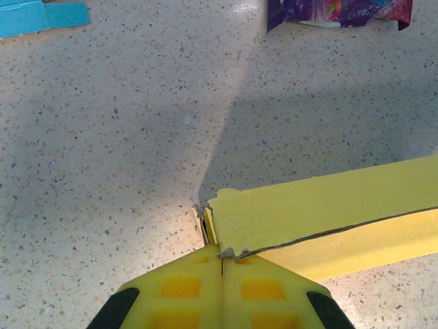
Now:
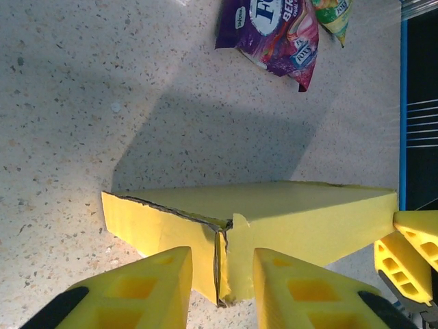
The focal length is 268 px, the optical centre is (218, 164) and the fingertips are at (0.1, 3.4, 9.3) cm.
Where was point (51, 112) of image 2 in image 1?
[141, 139]
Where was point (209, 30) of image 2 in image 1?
[260, 20]
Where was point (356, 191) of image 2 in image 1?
out of view
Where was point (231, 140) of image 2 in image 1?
[316, 117]
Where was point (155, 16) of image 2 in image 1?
[203, 33]
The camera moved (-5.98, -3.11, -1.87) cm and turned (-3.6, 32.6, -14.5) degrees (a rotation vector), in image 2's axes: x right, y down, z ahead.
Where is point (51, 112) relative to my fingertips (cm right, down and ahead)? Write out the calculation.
Match in image 1: (141, 139)
Lens distortion: small
With the camera's turn undone = (141, 139) rotated by (3.6, -32.6, 14.5) degrees = (-68, 54)
Parallax in x = -68 − 51 = -119 px
Pixels from centre = -68 − 218 = -286 px
Depth = (focal length × move right − pixels from centre × move ahead) / parallax = (268 × (-5.98) − (-286) × (-1.87)) / (-119) = (-1602.64 − 534.82) / (-119) = -2137.46 / (-119) = 18.0 cm
Right of the camera ≈ -11.4 cm
Down from the camera ≈ -3.5 cm
From the fingertips = (right, down, depth) − fingertips = (-11.4, -3.5, 18.0) − (0.1, 3.4, 9.3) = (-11.5, -6.9, 8.7) cm
Between the fingers? no
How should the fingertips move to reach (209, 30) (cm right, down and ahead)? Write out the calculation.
Match in image 1: (260, 20)
Lens distortion: small
With the camera's turn undone = (260, 20) rotated by (3.6, -32.6, 14.5) degrees = (143, -12)
Parallax in x = 143 − 209 = -66 px
Pixels from centre = 143 − 218 = -75 px
Depth = (focal length × move right − pixels from centre × move ahead) / parallax = (268 × (-5.98) − (-75) × (-1.87)) / (-66) = (-1602.64 − 140.25) / (-66) = -1742.89 / (-66) = 26.4 cm
Right of the camera = (x − centre x) × depth / focal length = (209 − 218) × 26.4 / 268 = -0.9 cm
Down from the camera = (y − centre y) × depth / focal length = (30 − 164) × 26.4 / 268 = -13.2 cm
From the fingertips = (right, down, depth) − fingertips = (-0.9, -13.2, 26.4) − (0.1, 3.4, 9.3) = (-1.0, -16.6, 17.1) cm
Between the fingers? no
